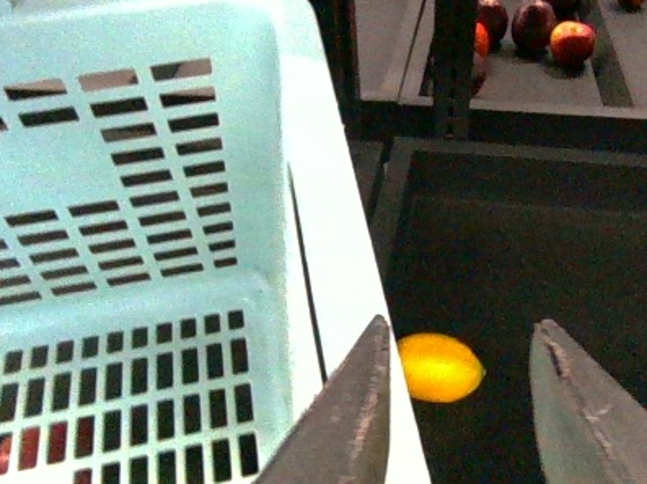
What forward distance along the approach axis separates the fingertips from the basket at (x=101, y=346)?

The basket at (x=101, y=346): 20.0 centimeters.

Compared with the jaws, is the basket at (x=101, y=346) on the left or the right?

Going by the photo, left.

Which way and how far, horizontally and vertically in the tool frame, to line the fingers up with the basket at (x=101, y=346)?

Move 18.4 centimeters to the left and 19.0 centimeters down.

